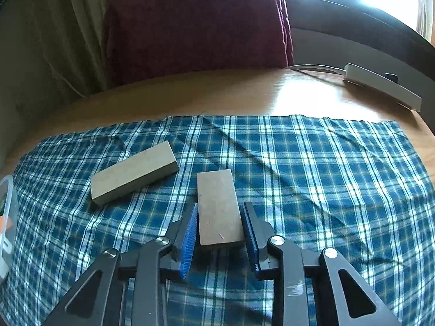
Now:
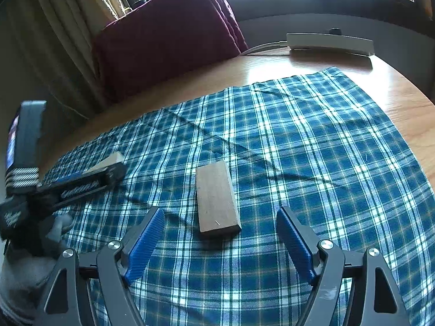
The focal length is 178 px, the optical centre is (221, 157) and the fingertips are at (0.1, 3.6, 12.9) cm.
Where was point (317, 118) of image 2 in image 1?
[394, 188]
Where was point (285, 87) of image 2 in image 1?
[358, 136]
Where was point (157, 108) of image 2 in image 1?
[189, 112]
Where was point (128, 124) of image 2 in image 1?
[143, 126]
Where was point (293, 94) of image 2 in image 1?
[368, 149]
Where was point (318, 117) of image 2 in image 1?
[394, 187]
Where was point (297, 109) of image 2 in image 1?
[377, 171]
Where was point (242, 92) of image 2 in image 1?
[314, 127]
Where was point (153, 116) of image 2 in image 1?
[184, 125]
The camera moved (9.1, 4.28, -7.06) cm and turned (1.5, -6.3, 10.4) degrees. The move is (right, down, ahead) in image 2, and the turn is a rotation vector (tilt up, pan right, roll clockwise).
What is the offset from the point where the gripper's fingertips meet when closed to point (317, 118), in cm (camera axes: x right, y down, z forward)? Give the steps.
In image 1: (394, 188)
Lens distortion: too large to triangulate
Estimated depth ≈ 16.7 cm
Right of the camera ≈ 10.3 cm
Down from the camera ≈ -4.2 cm
Offset = (right, down, depth) − fingertips = (10.3, -4.2, 16.7) − (0.1, 3.6, 12.9) = (10.2, -7.8, 3.8) cm
Would the fingertips close on that exact spot? no
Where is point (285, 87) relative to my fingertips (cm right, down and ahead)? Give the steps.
In image 1: (358, 136)
Lens distortion: too large to triangulate
Estimated depth ≈ 21.9 cm
Right of the camera ≈ 8.7 cm
Down from the camera ≈ -9.5 cm
Offset = (right, down, depth) − fingertips = (8.7, -9.5, 21.9) − (0.1, 3.6, 12.9) = (8.6, -13.1, 9.0) cm
Would the fingertips close on that exact spot? no
